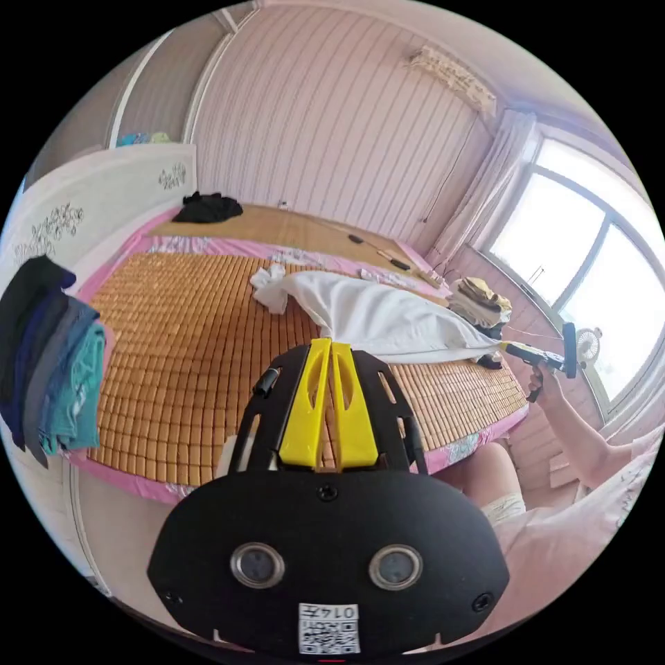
(1) From the camera's point of view, is pixel <287, 436> more than 15 centimeters away?
(A) Yes
(B) No
Solution: (B)
(2) Seen from the camera, which is farther off, pixel <366, 238> or pixel <429, 397>?
(A) pixel <429, 397>
(B) pixel <366, 238>
Solution: (B)
(3) How much farther from the camera is pixel <388, 176> than pixel <358, 445>?
(A) 230 centimeters
(B) 149 centimeters
Solution: (B)
(4) How far into the scene is pixel <283, 248>, counting from the camera?
(A) 169 centimeters
(B) 102 centimeters
Solution: (B)
(5) Quick one: depth of pixel <401, 372>?
(A) 64 centimeters
(B) 94 centimeters
Solution: (A)
